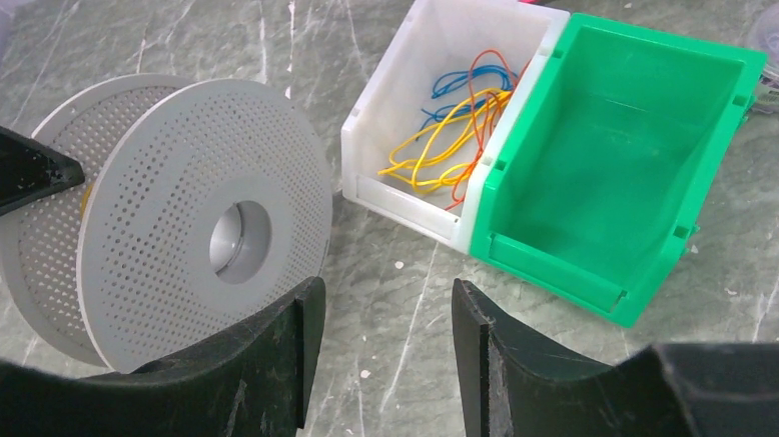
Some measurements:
After turning this image 90 degrees to the right, is the green tray at <598, 182> in the bottom or top half? Format: JSON
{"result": "bottom"}
Suppose someone pokes the green tray at <598, 182> so it slides right in the picture; does it go away from the centre or toward the centre of the frame? Format: JSON
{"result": "away from the centre"}
As seen from the camera, a string stretched from the gripper to the white perforated spool at <220, 150> would run in which direction, right or left? Format: JSON
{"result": "left"}
